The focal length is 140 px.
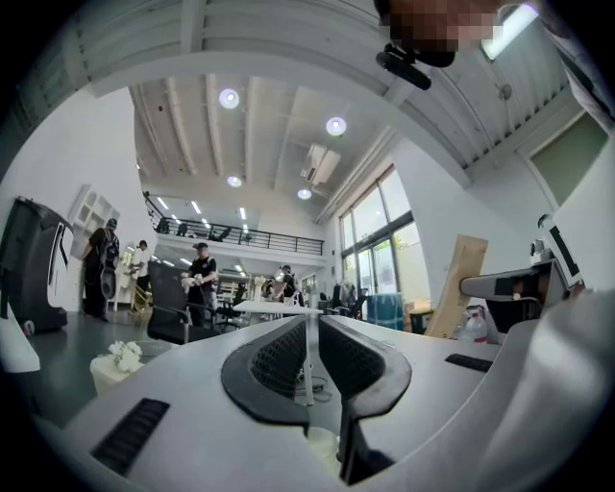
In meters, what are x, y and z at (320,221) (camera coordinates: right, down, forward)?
(0.458, -1.113, 6.892)

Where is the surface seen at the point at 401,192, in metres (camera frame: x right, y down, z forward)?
(2.332, -1.349, 3.307)

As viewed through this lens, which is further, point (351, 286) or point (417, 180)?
point (351, 286)

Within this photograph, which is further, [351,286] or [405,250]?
[351,286]

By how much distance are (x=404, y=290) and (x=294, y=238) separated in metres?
4.616

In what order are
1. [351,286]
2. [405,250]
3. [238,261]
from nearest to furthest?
[405,250]
[351,286]
[238,261]

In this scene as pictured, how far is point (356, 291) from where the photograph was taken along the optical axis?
4385 millimetres

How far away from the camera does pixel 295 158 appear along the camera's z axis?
5101 millimetres

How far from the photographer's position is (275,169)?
18.884 ft

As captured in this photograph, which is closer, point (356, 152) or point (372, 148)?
point (372, 148)

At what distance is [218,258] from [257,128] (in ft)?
17.937

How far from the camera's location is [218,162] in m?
5.060

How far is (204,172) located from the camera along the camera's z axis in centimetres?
557.1

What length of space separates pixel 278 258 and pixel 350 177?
404.4 centimetres

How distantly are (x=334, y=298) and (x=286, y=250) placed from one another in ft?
9.088

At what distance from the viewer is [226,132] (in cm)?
409.8

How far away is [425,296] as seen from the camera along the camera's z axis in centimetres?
238.5

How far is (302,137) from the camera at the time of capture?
14.147 ft

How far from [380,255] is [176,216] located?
28.000 feet

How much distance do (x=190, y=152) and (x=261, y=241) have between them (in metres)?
5.016

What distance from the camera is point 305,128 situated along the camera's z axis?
398.6cm

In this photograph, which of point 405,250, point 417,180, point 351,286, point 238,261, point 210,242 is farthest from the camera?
point 238,261

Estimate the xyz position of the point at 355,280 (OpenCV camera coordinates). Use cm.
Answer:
(145.4, 116.8, 462.1)
